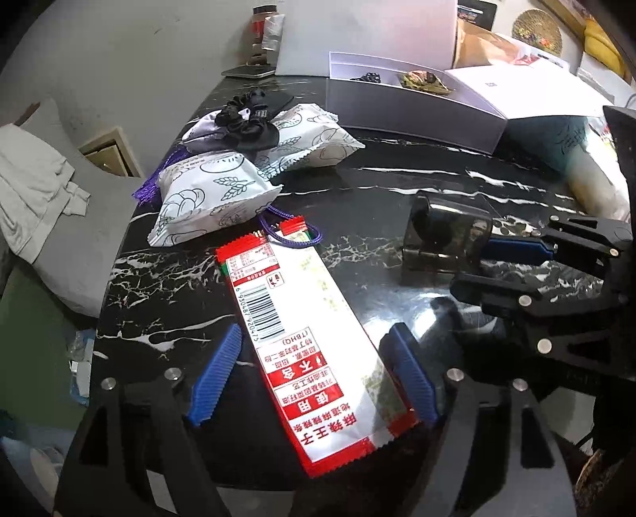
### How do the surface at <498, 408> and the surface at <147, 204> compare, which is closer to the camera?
the surface at <498, 408>

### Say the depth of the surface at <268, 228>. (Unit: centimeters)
16.8 centimetres

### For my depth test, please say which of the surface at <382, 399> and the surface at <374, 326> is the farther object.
the surface at <374, 326>

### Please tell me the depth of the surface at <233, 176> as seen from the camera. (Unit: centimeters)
14.5 centimetres

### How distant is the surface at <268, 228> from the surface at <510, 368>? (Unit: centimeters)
19.3 centimetres

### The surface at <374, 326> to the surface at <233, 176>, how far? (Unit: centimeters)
12.6 centimetres

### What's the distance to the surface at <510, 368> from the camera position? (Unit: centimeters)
11.0 centimetres

